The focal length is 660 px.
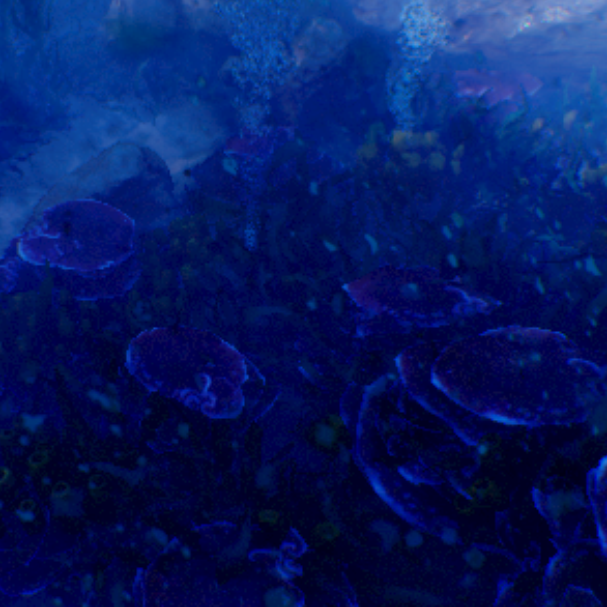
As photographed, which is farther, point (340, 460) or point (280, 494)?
point (340, 460)

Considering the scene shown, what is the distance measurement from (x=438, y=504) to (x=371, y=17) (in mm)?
9371

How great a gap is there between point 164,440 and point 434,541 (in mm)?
1895

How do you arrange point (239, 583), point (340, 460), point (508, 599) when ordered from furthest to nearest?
point (340, 460) → point (239, 583) → point (508, 599)

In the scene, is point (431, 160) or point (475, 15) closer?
point (431, 160)

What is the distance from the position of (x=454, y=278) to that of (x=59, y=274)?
12.5 feet

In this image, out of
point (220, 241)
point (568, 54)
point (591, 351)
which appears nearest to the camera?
point (591, 351)

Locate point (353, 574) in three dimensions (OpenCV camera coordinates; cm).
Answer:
(27, 165, 421)

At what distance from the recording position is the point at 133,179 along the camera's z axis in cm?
792

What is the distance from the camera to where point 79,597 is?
14.1ft

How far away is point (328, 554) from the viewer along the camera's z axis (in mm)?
4093

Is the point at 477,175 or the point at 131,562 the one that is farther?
the point at 477,175

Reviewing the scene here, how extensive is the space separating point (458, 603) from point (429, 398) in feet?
3.80

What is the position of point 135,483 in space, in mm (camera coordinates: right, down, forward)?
(-1067, 1132, 4067)

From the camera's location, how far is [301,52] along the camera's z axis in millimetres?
9287

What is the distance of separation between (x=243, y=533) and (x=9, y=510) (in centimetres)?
179

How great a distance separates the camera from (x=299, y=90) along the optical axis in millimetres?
9491

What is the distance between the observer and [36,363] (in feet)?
19.0

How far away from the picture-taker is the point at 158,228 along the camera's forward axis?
7235 millimetres

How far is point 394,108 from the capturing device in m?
9.40

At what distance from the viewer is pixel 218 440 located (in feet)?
15.0

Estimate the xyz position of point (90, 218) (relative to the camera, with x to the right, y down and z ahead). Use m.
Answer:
(-2.27, -0.90, 6.71)

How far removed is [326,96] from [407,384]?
627cm
